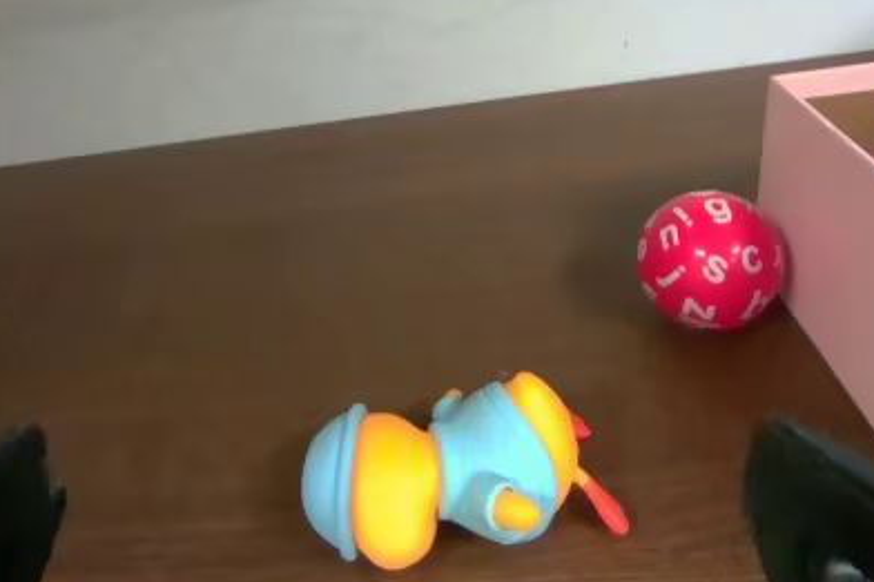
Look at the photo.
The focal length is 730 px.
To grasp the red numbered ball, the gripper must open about 0.06 meters.
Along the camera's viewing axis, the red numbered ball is 0.32 meters out.
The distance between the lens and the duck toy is 0.25 meters.
